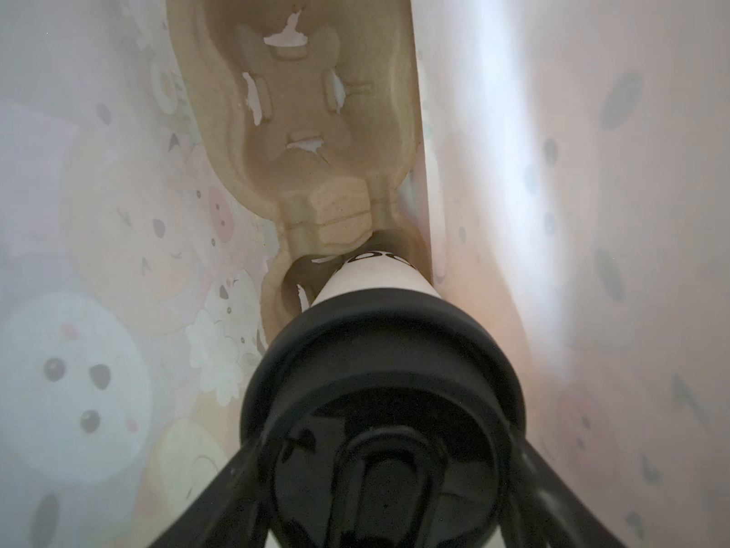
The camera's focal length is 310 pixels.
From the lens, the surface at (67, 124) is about 0.092 metres away.
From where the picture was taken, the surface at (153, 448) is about 0.110 metres away.
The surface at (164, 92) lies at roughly 0.133 metres from the camera.
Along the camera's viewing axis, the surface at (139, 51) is 0.119 metres out.
